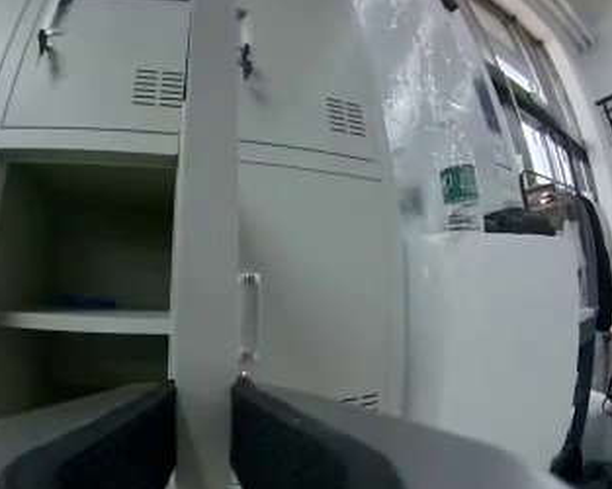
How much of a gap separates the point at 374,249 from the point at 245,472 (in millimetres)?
380

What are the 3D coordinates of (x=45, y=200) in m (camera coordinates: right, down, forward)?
(-0.475, -0.084, 0.404)

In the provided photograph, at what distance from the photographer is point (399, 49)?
60.8 cm

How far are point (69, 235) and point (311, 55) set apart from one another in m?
0.643

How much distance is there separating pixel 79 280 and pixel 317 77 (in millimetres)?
654

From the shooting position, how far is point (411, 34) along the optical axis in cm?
65.9

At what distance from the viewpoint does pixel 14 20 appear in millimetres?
232

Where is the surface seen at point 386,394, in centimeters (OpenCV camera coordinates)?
(12.5, 21.5, 42.5)

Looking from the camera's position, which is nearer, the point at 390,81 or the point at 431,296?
the point at 431,296

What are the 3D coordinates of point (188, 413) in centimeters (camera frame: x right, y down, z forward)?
(-4.0, 6.5, 9.7)

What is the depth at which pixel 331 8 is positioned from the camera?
20.38 inches

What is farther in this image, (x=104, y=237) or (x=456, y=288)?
(x=104, y=237)

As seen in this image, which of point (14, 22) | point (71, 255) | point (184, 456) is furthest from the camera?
point (71, 255)

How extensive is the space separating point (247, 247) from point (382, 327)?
0.753 feet

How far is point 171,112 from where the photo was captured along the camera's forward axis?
0.334 metres

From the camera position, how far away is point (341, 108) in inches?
18.42

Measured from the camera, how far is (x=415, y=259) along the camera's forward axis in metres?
0.477

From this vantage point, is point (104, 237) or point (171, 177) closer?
point (171, 177)

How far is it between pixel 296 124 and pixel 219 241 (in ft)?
1.179

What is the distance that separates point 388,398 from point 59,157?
56.4cm

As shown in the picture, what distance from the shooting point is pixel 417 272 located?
474 mm

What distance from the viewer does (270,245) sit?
0.370 meters

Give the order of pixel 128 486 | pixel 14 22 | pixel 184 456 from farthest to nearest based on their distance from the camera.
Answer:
pixel 14 22 → pixel 184 456 → pixel 128 486
